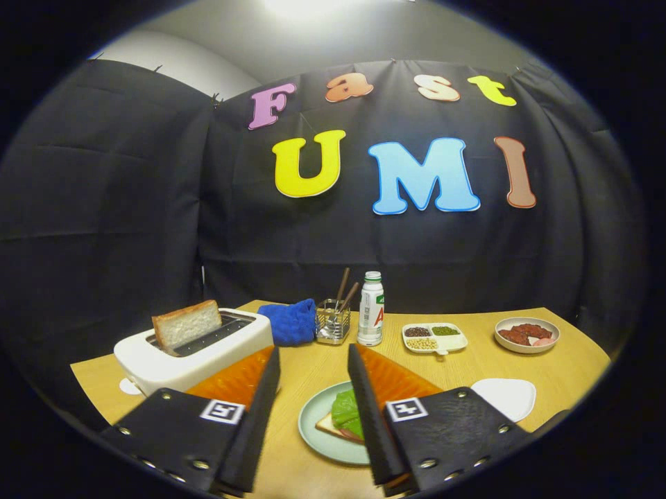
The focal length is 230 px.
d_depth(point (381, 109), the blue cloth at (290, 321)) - 18.1 centimeters
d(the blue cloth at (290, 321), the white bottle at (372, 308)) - 20.6 centimeters
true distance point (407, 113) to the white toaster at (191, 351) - 97.9 centimeters
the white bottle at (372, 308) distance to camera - 49.8 centimeters
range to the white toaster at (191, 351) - 19.3 centimeters
